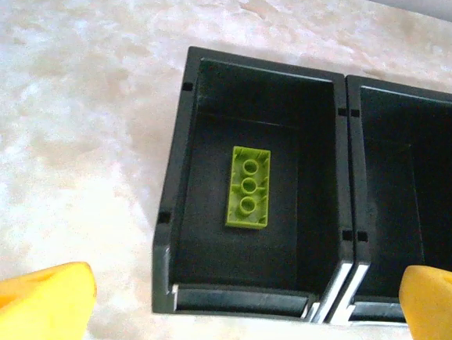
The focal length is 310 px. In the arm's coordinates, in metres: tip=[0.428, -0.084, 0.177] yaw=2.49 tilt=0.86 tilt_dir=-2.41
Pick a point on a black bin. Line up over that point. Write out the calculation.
Black bin: at (313, 180)
Where the gripper would land: (208, 286)
Offset right in the picture ≈ 0.085 m
Offset up in the picture ≈ 0.083 m
Picture right, in the arm's axes = (cos(yaw), sin(yaw)) = (cos(2.49), sin(2.49)) = (-0.795, 0.606)
Picture up, in the arm's axes = (-sin(yaw), cos(yaw)) = (-0.606, -0.795)
Move = offset right * picture right + offset up * picture up = 0.085 * (-0.795, 0.606) + 0.083 * (-0.606, -0.795) = (-0.118, -0.014) m
New position = tip + move = (0.428, -0.084) + (-0.118, -0.014) = (0.310, -0.098) m
Length of the move = sqrt((-0.118)^2 + (-0.014)^2) = 0.119 m
Lined up to begin with (within 0.02 m)? 0.119 >= 0.02, so no
